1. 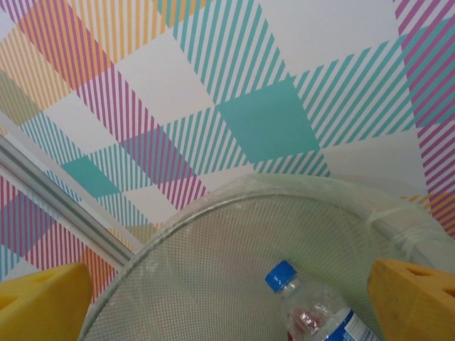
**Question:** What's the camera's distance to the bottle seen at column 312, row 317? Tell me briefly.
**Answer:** 10.1 in, roughly.

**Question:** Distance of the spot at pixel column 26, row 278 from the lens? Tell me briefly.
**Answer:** Depth: 3.1 in.

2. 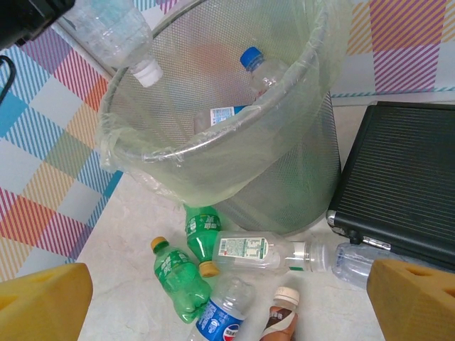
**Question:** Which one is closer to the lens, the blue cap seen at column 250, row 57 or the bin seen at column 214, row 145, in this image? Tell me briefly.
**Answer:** That would be the bin.

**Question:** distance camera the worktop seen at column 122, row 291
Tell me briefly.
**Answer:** 21.3 in from the camera.

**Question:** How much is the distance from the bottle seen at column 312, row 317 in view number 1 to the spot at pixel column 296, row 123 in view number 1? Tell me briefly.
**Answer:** They're about 7.4 in apart.

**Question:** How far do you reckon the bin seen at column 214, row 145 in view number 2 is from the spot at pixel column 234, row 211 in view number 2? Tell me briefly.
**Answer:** About 6.3 in apart.

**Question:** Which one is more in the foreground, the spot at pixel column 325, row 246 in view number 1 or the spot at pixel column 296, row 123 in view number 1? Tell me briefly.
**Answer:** The closer one is the spot at pixel column 325, row 246 in view number 1.

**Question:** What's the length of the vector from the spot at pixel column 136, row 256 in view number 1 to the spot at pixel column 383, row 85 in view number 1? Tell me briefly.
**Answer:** Estimated: 10.6 in.

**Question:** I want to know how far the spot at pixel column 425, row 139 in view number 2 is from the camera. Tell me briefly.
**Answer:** It's 14.0 in away.

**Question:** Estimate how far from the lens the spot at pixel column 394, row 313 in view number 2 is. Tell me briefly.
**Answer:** It's 3.2 in away.

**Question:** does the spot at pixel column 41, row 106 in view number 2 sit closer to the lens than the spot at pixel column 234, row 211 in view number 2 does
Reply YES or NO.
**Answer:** NO

